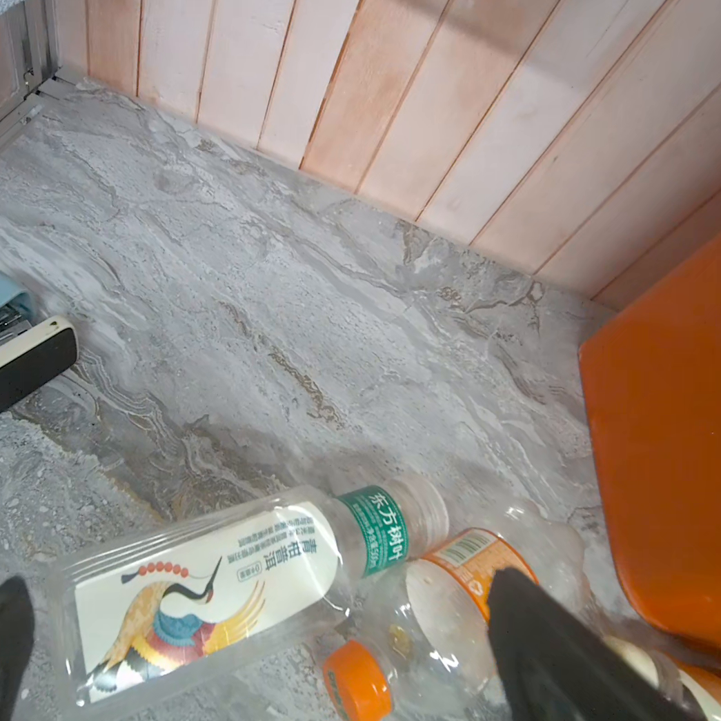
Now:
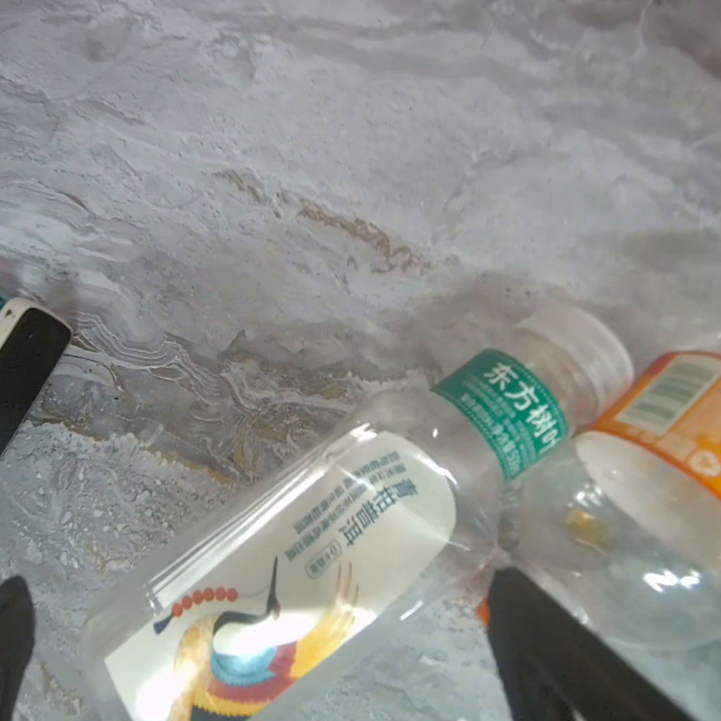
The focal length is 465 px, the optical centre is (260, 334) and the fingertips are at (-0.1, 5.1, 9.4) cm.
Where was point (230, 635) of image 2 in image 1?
[173, 601]
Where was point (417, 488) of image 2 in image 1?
[317, 549]
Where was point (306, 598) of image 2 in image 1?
[231, 594]
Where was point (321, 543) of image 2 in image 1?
[251, 559]
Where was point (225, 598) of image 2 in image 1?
[179, 573]
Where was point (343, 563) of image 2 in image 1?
[260, 579]
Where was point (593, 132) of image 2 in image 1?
[453, 389]
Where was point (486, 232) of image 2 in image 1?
[382, 420]
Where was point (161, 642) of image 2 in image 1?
[124, 590]
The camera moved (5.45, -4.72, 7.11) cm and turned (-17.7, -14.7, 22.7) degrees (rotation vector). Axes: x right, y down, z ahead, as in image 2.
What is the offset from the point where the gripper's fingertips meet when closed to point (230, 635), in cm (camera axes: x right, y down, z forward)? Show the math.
Match in image 1: (173, 601)
Lens distortion: small
With the camera's turn undone = (173, 601) rotated by (17.7, 14.7, -22.7) degrees = (366, 427)
Parallax in y = 427 - 635 = -208 px
Pixels from centre = 427 - 334 = 93 px
Depth = (focal length * move down - pixels from centre * move ahead) / parallax = (465 * (-4.72) - 93 * 7.11) / (-208) = (-2194.8 - 661.23) / (-208) = -2856.03 / (-208) = 13.7 cm
Right of the camera ~ -0.9 cm
Down from the camera ~ 8.3 cm
From the fingertips = (right, down, depth) - fingertips = (-0.9, 8.3, 13.7) - (-0.1, 5.1, 9.4) = (-0.8, 3.2, 4.3) cm
Is that point where the fingertips would close? no
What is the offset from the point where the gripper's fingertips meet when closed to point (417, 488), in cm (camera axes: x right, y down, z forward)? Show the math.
Match in image 1: (317, 549)
Lens distortion: small
With the camera's turn undone = (317, 549) rotated by (17.7, 14.7, -22.7) degrees = (486, 344)
Parallax in y = 344 - 488 = -144 px
Pixels from centre = 344 - 334 = 10 px
Depth = (focal length * move down - pixels from centre * move ahead) / parallax = (465 * (-4.72) - 10 * 7.11) / (-144) = (-2194.8 - 71.1) / (-144) = -2265.9 / (-144) = 15.7 cm
Right of the camera ~ 5.3 cm
Down from the camera ~ 4.9 cm
From the fingertips = (right, down, depth) - fingertips = (5.3, 4.9, 15.7) - (-0.1, 5.1, 9.4) = (5.4, -0.2, 6.3) cm
Is that point where the fingertips would close? no
